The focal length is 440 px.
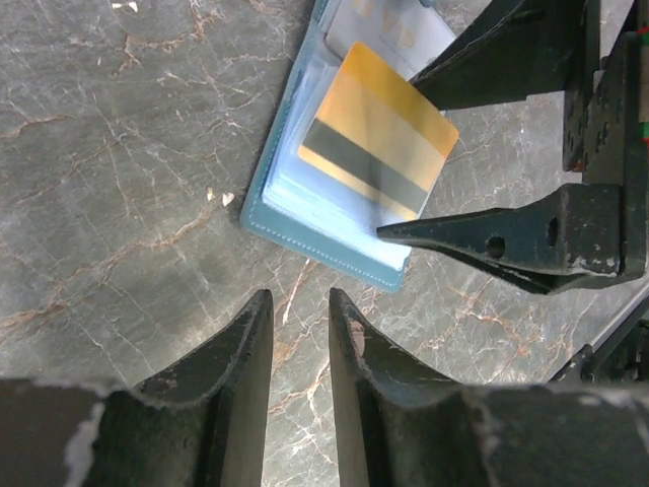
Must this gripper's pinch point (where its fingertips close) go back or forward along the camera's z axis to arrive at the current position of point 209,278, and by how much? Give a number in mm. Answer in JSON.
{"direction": "forward", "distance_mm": 28}

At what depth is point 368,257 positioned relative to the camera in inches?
8.64

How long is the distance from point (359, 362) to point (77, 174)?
0.395ft

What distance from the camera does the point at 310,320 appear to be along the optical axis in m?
0.209

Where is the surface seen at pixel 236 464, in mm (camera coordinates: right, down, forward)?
(-15, 37, 73)

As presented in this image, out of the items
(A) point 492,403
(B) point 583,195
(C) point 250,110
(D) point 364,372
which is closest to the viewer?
(A) point 492,403

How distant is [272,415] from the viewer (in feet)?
0.646

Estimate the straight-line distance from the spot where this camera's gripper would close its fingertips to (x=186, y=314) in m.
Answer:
0.052

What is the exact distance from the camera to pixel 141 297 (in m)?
0.161

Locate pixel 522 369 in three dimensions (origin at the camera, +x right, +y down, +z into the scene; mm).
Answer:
(144, 92, 325)

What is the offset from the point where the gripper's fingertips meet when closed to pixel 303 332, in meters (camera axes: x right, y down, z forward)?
(-0.001, 0.023, 0.058)

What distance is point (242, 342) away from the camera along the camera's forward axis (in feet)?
0.317

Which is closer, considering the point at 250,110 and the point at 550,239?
the point at 550,239

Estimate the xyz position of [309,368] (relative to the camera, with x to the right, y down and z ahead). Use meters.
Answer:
(-0.007, 0.060, 0.209)

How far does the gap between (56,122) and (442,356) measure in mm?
232

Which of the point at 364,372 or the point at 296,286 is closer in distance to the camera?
the point at 364,372

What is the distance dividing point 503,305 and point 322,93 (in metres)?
0.201

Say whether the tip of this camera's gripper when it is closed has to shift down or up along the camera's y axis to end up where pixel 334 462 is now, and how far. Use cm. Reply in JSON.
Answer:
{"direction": "down", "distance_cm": 9.1}

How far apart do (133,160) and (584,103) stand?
0.547 ft

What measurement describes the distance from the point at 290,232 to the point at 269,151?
0.037 metres

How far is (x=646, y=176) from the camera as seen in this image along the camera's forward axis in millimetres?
111

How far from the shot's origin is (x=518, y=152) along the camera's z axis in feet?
1.035

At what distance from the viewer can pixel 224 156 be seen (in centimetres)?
18.0

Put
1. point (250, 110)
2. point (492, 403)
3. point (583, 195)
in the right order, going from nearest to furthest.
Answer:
point (492, 403) → point (583, 195) → point (250, 110)

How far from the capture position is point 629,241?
0.359 ft

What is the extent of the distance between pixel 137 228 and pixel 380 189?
0.113 metres

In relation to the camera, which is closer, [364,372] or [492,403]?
[492,403]
